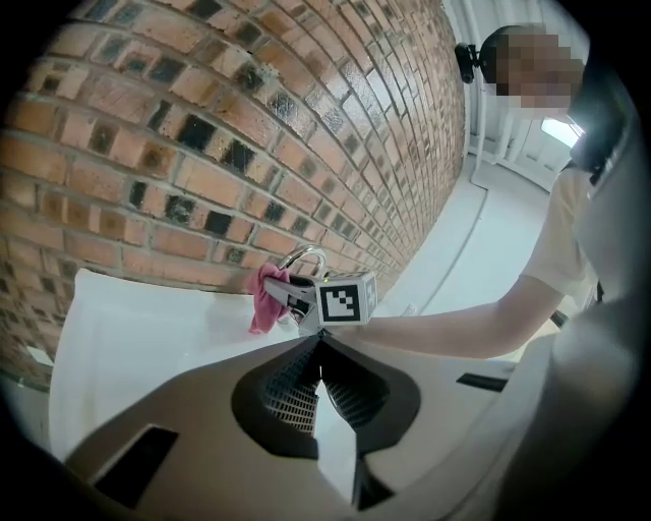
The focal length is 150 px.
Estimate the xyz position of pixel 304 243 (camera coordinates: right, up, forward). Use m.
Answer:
(-0.050, 0.038, 0.416)

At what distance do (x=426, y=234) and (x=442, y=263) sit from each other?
32.0cm

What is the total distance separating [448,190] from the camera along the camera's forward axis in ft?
3.75

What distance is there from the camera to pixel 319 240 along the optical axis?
1.468 ft

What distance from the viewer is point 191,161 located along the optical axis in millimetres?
167

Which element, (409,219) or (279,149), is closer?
(279,149)

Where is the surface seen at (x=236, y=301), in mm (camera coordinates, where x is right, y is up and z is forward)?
(-220, -113, 354)

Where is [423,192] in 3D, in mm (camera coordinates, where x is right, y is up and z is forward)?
(587, 377, 760)

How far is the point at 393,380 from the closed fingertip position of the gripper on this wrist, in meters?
0.06

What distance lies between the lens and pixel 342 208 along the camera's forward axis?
1.405ft

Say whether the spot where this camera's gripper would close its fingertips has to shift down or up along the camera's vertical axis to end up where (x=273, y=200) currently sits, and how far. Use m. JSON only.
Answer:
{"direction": "up", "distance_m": 0.169}

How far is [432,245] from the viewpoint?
1338 millimetres

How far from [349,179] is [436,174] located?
811 mm

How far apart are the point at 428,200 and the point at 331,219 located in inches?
34.33

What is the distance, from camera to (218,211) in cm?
23.7

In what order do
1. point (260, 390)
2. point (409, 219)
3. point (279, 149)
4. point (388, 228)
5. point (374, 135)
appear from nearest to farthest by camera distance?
point (260, 390)
point (279, 149)
point (374, 135)
point (388, 228)
point (409, 219)

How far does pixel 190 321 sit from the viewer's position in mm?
248

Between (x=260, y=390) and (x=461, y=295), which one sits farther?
(x=461, y=295)

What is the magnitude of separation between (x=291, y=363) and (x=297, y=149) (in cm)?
32.9

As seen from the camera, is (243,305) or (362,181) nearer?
(243,305)

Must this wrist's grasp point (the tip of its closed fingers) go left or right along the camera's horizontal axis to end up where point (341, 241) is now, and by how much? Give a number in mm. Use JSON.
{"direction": "right", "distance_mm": 55}

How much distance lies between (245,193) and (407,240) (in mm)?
1050

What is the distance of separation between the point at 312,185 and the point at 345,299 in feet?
0.86

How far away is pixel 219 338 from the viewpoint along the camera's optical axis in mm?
274

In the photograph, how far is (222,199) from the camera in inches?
9.13

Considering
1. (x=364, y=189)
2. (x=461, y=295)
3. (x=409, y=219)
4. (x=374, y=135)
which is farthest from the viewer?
(x=461, y=295)

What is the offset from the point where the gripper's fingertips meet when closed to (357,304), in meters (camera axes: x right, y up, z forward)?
(0.037, -0.008, 0.082)
